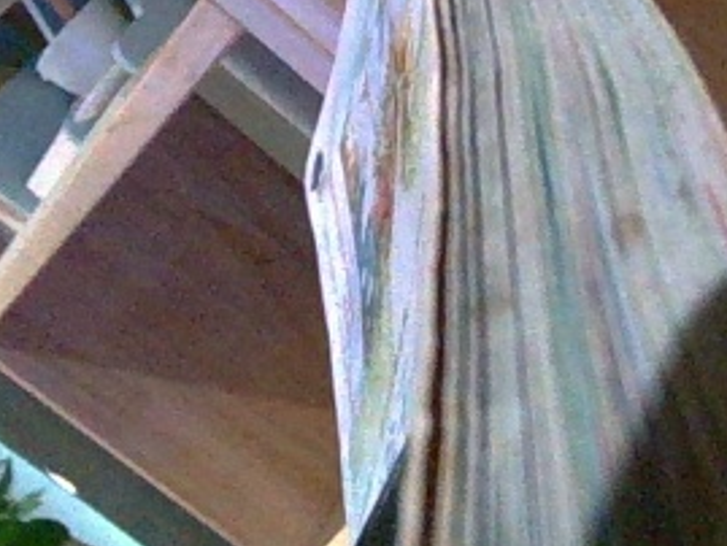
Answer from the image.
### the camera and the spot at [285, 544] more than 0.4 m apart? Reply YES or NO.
YES

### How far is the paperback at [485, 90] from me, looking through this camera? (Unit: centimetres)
Looks like 7.9 cm.

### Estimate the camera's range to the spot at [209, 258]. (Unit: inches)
About 37.1 in from the camera.

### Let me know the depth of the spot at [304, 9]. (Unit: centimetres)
Roughly 33.5 cm from the viewpoint.

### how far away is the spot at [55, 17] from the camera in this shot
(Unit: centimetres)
Roughly 61.7 cm from the viewpoint.

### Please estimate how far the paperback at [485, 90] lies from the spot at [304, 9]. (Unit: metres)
Best guess: 0.267 m.

